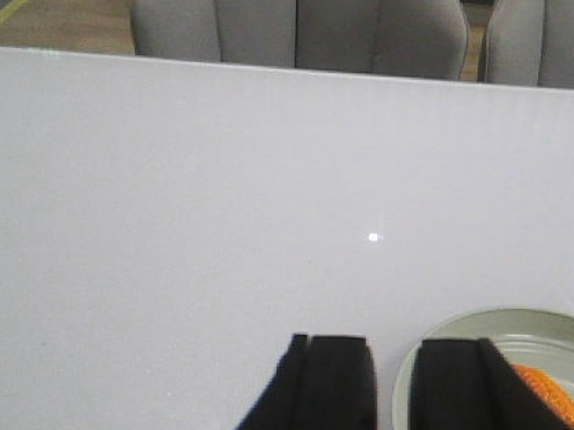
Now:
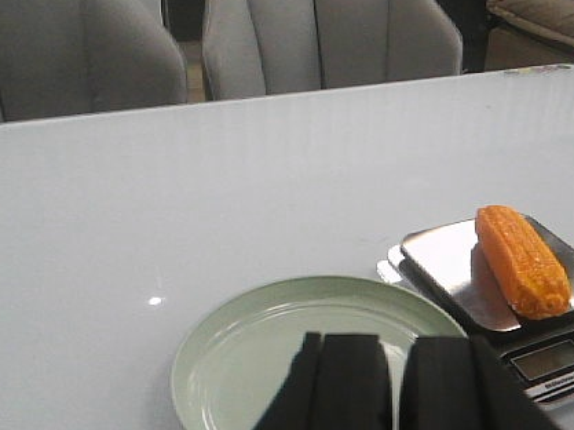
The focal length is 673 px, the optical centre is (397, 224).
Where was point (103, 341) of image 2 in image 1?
[338, 318]
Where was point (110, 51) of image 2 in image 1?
[401, 14]
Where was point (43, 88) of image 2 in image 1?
[334, 39]
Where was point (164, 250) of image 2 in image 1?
[410, 236]
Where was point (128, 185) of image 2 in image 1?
[391, 158]
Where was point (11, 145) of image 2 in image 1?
[298, 93]
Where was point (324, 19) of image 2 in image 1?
out of view
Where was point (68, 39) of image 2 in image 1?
out of view
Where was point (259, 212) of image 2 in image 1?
[510, 218]
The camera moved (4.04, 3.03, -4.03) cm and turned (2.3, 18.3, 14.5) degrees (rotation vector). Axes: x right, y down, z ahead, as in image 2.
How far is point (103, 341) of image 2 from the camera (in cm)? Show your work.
In image 1: (338, 318)
Lens distortion: small
With the camera's turn undone = (338, 318) rotated by (-2.3, -18.3, -14.5) degrees = (141, 396)
Shift in y = 396 − 341 = 55 px
Pixels from centre = 396 − 224 = 172 px
Depth = (focal length × move down − pixels from centre × move ahead) / shift = (673 × 3.03 − 172 × (-4.03)) / 55 = (2039.19 − (-693.16)) / 55 = 2732.35 / 55 = 49.7 cm
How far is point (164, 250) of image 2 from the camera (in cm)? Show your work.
In image 1: (410, 236)
Lens distortion: small
With the camera's turn undone = (410, 236) rotated by (-2.3, -18.3, -14.5) degrees = (197, 288)
Shift in y = 288 − 250 = 38 px
Pixels from centre = 288 − 224 = 64 px
Depth = (focal length × move down − pixels from centre × move ahead) / shift = (673 × 3.03 − 64 × (-4.03)) / 38 = (2039.19 − (-257.92)) / 38 = 2297.11 / 38 = 60.5 cm
